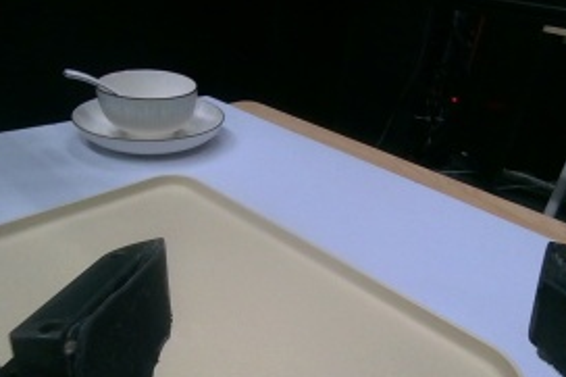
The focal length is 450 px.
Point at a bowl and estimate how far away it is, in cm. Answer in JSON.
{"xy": [150, 109], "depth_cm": 49.1}
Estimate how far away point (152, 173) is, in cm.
48.7
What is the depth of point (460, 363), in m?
0.30
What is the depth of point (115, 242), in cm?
37.4
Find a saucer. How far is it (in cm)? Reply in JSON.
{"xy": [200, 130], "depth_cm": 55.0}
